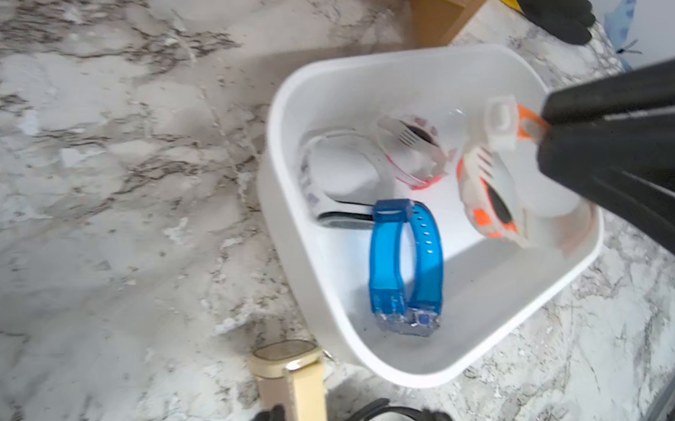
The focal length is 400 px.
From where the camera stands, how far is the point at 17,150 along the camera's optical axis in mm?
194

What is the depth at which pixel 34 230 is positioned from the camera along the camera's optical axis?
188 mm

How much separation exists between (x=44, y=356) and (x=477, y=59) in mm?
300

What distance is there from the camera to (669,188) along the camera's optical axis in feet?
0.35

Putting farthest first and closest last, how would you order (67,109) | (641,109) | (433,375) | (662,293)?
(662,293)
(67,109)
(433,375)
(641,109)

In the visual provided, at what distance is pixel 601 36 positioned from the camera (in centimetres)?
54.8

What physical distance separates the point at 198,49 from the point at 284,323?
0.17 m

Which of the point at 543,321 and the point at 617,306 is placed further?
the point at 617,306

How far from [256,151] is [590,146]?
19.1cm

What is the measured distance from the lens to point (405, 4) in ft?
1.19

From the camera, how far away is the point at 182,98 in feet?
0.78

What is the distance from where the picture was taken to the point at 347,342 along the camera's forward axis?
0.563 ft

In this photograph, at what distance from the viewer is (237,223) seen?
23.1 centimetres

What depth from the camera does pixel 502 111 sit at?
107 millimetres

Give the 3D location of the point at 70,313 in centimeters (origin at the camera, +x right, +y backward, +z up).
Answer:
(-11.9, -18.5, -4.3)

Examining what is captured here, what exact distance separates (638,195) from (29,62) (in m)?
0.27

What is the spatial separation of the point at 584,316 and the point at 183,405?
333 millimetres

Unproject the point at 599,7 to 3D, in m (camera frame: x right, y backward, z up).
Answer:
(0.415, -0.614, 0.301)

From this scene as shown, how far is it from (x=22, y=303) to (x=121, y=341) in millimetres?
43

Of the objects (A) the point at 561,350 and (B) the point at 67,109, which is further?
(A) the point at 561,350

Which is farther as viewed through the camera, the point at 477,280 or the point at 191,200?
the point at 477,280

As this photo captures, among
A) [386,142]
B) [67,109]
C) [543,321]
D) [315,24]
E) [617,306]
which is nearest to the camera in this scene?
[67,109]

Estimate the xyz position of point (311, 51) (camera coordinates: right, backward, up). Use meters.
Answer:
(-0.018, -0.294, 0.110)
